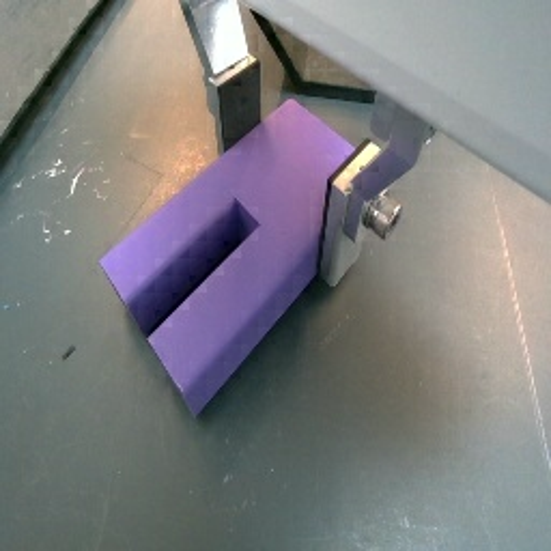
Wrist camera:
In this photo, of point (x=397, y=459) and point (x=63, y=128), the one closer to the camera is point (x=397, y=459).
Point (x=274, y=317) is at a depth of 0.136 metres.
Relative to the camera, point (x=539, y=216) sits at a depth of 0.157 metres.
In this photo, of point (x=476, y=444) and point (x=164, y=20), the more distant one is point (x=164, y=20).
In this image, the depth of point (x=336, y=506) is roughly 0.107 metres.
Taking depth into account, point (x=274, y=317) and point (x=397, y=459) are 0.058 metres apart.
